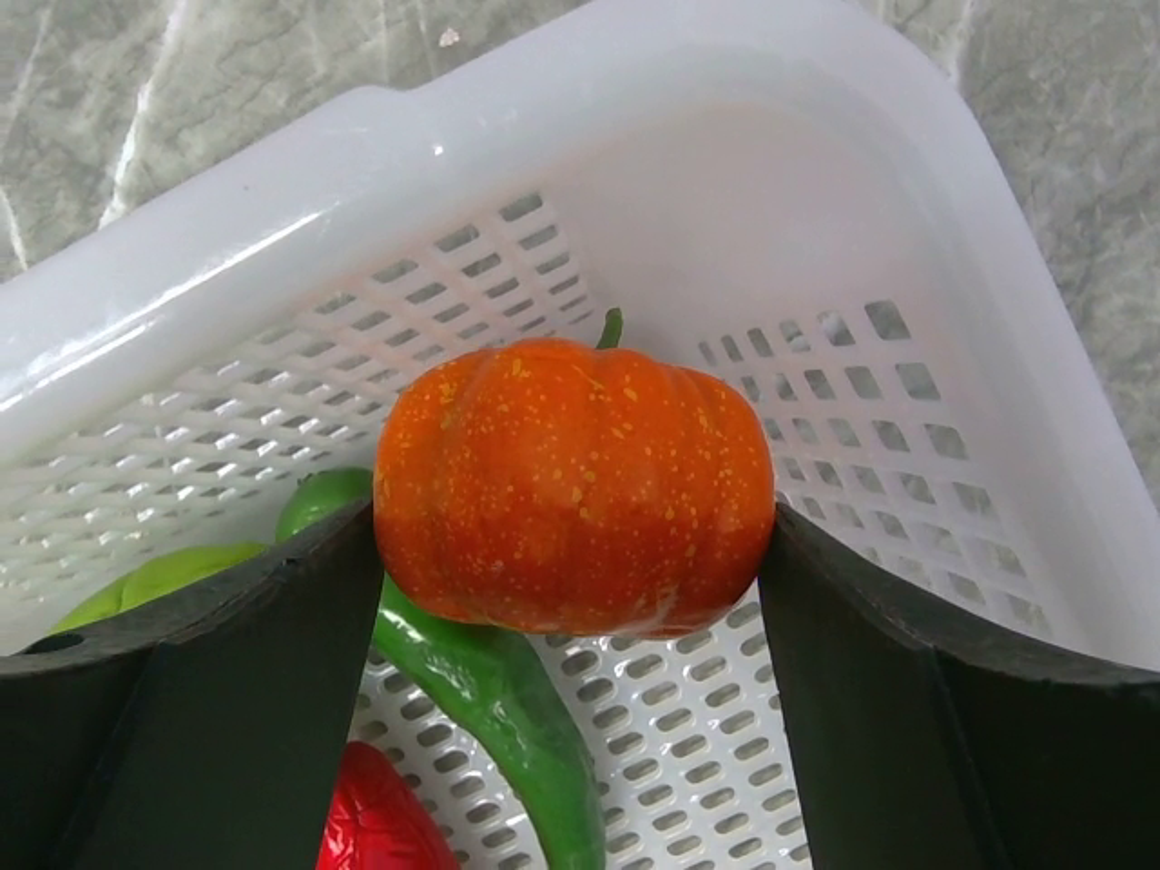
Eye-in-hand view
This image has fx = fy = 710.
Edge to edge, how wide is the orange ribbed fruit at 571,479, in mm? 47 millimetres wide.
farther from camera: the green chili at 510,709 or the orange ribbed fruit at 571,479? The green chili is further away.
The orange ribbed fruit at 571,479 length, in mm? I make the orange ribbed fruit at 571,479 about 67 millimetres.
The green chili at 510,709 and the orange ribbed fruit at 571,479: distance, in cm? About 9.2 centimetres, straight-line.
